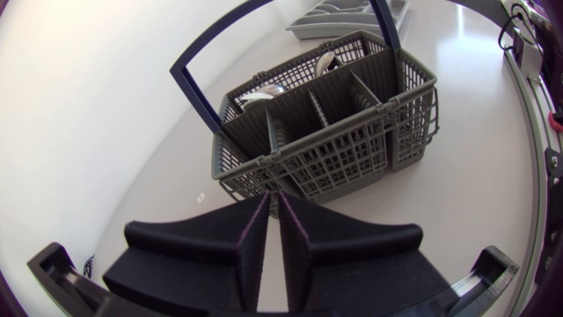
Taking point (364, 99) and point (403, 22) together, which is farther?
point (403, 22)

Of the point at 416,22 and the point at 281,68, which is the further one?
the point at 416,22

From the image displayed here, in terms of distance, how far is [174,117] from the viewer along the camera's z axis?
63.9 cm

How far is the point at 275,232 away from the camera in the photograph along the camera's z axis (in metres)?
0.233

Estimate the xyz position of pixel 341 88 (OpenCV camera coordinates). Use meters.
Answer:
(0.076, -0.061, 0.207)

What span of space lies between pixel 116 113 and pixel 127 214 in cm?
31.7

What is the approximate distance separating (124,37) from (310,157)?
674mm

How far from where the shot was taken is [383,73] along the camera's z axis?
19.2cm

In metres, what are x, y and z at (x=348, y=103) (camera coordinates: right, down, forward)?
(0.087, -0.046, 0.216)

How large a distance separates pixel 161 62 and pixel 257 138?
55.3 centimetres

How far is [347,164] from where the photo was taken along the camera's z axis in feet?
0.594

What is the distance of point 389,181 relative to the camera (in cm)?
20.6

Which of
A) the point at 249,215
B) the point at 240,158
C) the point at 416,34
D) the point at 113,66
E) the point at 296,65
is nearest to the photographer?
the point at 249,215

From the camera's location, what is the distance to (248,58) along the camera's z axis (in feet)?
2.310

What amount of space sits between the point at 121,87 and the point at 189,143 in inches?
12.35

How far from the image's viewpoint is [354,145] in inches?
6.45

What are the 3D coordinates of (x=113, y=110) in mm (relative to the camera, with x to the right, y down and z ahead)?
(-503, -104, 476)

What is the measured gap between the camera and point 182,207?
353mm

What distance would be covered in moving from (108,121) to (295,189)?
61.5 centimetres

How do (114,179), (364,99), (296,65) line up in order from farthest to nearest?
(114,179) → (296,65) → (364,99)

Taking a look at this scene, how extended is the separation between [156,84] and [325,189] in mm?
624

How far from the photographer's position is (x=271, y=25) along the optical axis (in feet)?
2.772

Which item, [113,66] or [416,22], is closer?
[416,22]
